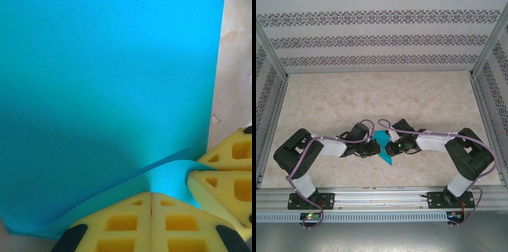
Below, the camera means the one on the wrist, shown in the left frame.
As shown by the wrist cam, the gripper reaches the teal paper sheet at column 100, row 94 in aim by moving up.
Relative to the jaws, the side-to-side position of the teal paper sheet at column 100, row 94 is 16 mm left.
